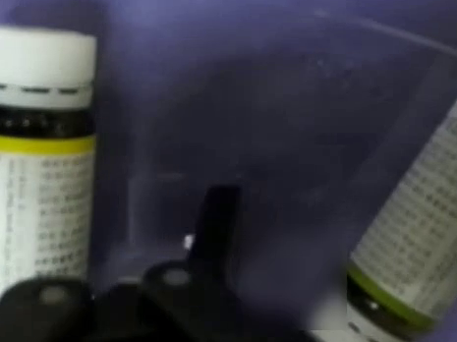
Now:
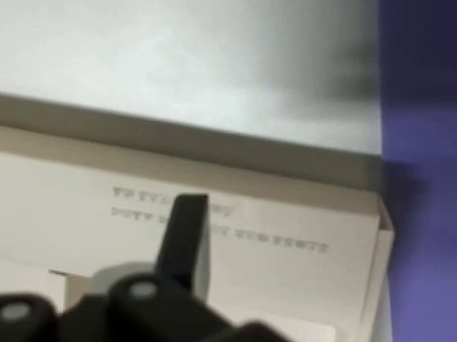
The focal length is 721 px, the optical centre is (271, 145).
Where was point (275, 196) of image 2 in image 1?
out of view
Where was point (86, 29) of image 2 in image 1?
out of view
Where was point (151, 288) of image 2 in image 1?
on the gripper
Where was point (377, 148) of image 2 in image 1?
out of view
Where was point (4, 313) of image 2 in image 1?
on the gripper
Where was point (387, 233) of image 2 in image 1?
out of view
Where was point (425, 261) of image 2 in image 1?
out of view
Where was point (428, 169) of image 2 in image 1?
out of view
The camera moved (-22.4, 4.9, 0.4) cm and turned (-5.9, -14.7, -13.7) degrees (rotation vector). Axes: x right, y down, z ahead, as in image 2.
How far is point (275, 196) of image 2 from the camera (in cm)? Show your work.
Match in image 1: out of view, so can't triangulate
Depth by eye ≈ 20.1 cm
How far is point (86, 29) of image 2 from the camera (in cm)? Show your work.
Match in image 1: out of view, so can't triangulate
Depth by eye ≈ 22.0 cm
